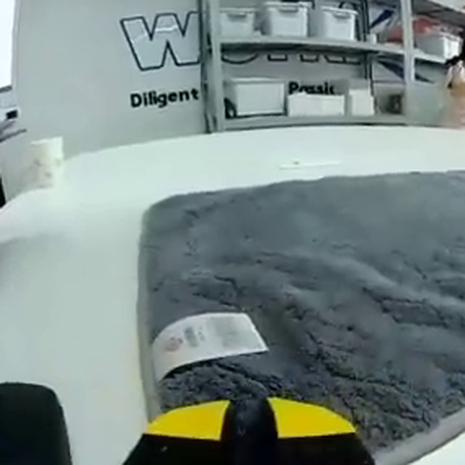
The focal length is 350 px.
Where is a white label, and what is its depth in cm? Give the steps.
Location: (208, 336)
Opposite edges: (152, 353), (255, 326)
Apparent size = √((255 - 152)² + (353 - 326)²) = 106 px
Actual size ≈ 5.1 cm
Depth = focal length · actual size / apparent size = 350 · 5.1 / 106 = 16.8 cm
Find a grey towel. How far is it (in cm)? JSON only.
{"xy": [402, 273], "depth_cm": 20.2}
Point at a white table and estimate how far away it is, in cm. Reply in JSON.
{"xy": [84, 266], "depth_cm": 24.5}
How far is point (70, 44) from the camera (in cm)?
204.9
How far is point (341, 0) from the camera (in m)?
2.437
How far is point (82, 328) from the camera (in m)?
0.175
